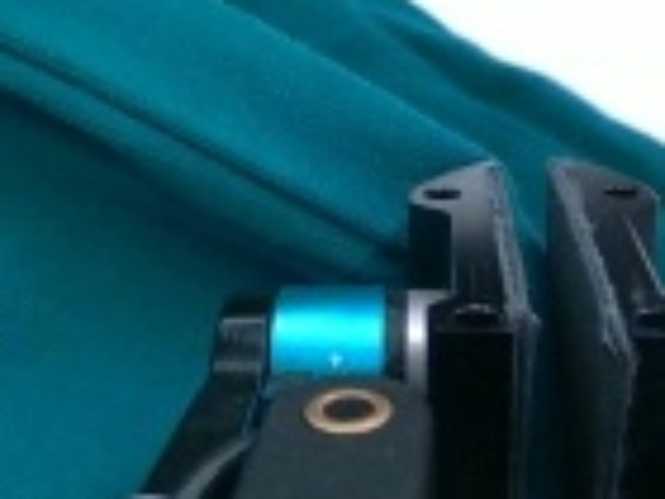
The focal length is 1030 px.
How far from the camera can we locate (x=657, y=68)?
23.1cm

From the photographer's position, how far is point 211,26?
150 mm

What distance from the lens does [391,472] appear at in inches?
2.61

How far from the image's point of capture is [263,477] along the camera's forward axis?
67mm

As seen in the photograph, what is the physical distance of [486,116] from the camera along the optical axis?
0.20 metres
